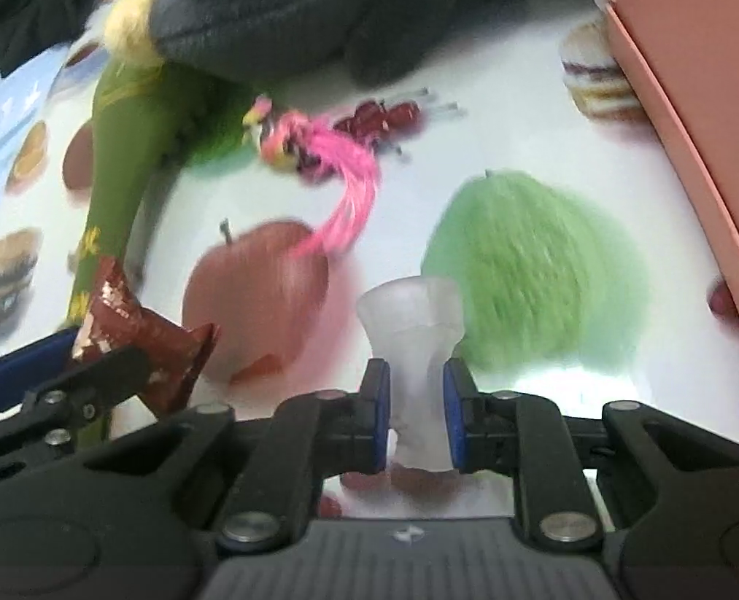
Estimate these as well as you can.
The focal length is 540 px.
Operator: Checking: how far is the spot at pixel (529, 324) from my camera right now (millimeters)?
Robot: 202 mm
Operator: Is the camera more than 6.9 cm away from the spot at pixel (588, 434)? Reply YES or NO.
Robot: YES
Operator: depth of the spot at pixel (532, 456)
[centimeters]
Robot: 7.6 cm
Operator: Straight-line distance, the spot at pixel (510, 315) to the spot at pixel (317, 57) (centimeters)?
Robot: 18.0 cm
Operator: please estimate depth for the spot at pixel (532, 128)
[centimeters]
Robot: 24.1 cm
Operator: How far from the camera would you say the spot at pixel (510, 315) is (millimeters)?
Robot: 206 mm
